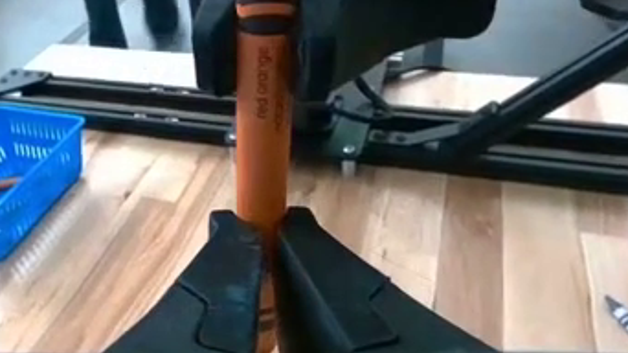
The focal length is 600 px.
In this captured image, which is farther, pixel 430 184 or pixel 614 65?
pixel 430 184

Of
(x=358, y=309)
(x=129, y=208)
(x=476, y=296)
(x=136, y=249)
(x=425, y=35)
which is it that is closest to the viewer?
(x=358, y=309)

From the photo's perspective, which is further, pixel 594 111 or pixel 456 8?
pixel 594 111

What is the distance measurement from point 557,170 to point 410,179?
114 millimetres

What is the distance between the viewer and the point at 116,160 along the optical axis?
570 mm

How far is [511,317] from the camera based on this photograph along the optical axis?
422 millimetres

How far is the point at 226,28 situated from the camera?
3.41 inches

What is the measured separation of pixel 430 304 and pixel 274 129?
0.36 m

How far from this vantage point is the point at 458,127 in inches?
20.66

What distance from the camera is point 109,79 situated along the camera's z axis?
65.9 centimetres

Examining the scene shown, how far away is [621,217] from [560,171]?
0.05 m

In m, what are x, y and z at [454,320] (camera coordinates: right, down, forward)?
(0.089, 0.094, 0.419)

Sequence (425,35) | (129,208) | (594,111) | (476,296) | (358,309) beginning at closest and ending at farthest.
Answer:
(358,309) → (425,35) → (476,296) → (129,208) → (594,111)

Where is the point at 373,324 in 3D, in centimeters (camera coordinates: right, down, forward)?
(0.6, 1.6, 6.8)

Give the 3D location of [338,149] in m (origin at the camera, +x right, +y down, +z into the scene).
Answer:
(0.020, -0.024, 0.540)

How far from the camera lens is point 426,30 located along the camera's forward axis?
0.14 m

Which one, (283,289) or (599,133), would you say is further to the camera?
(599,133)

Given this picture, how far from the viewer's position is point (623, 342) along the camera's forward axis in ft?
1.34

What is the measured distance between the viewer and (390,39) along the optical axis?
0.383 feet

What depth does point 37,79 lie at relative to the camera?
2.162 ft

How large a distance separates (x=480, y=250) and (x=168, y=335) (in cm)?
43.1

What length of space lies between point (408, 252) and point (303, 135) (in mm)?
151

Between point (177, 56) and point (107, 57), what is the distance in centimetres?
9.8
